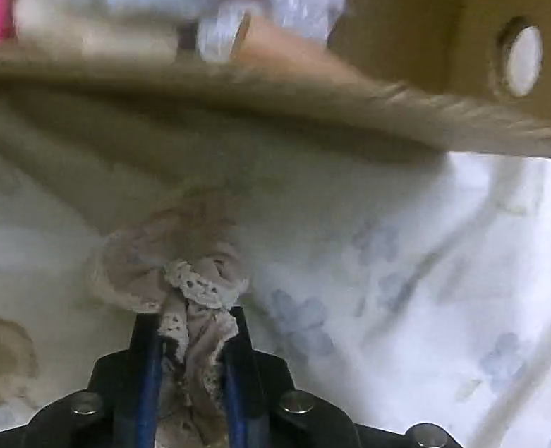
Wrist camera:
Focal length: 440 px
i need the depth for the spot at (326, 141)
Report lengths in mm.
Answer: Estimated at 133mm.
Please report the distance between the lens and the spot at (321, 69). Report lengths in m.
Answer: I'd say 0.130m.
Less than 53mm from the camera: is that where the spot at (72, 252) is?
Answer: No.
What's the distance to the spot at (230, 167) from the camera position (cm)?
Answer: 13.0cm from the camera.
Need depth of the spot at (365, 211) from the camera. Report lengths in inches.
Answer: Depth: 5.2in.
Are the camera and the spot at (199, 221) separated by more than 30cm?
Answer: No.
